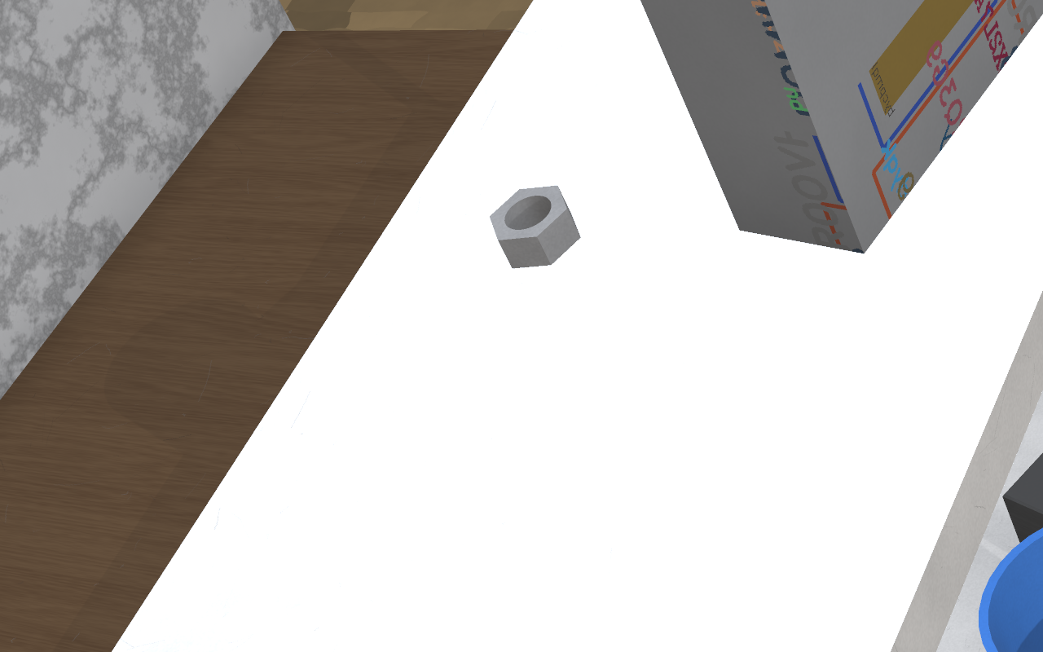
am i right that the surface at (x=241, y=429) is further from camera than the nut at (x=534, y=226)
yep
What's the distance from my viewpoint to the surface at (x=617, y=508), in cm? Round it. Tell me briefly.
57 centimeters.
Hey, which is nearer the camera, the surface at (x=92, y=557) or the surface at (x=741, y=258)? Tell me briefly.
The surface at (x=741, y=258) is nearer.
Find the distance between the surface at (x=937, y=607) and the camera. Give it in cm. Round it. Tell me briefly.
Approximately 52 centimeters.
please estimate depth for the surface at (x=368, y=611)
Give it in cm. Round it. Tell me briefly.
It's about 57 centimeters away.
What's the distance to the surface at (x=454, y=279) from the camera position, in cm? Round it. Tell me briefly.
About 65 centimeters from the camera.
